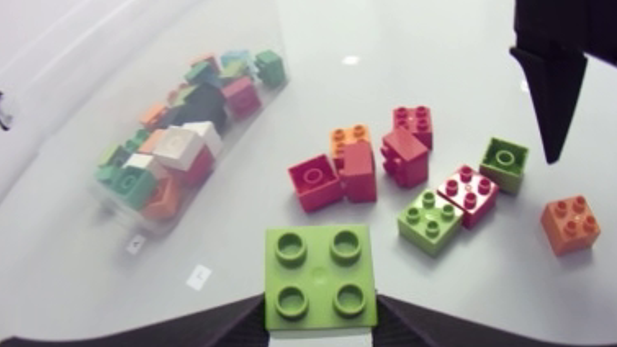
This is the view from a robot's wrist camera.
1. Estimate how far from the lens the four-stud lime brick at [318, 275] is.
around 10 centimeters
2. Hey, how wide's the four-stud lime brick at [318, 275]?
around 3 centimeters
